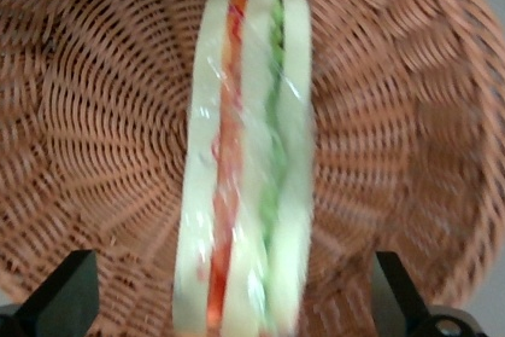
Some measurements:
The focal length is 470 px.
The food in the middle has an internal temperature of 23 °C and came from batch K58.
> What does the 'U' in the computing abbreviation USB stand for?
Universal
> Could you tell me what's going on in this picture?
A layered sandwich with red and green fillings lies in a brown woven basket, with two dark gripper fingers at the lower edges.
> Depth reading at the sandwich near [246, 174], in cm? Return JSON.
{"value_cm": 17.8}
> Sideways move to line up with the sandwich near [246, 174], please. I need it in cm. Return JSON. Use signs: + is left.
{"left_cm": -0.2}
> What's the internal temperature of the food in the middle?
23 °C
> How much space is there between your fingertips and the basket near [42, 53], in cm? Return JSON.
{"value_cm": 17.9}
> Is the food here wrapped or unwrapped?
Wrapped in clear plastic
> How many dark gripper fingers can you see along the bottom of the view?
Two
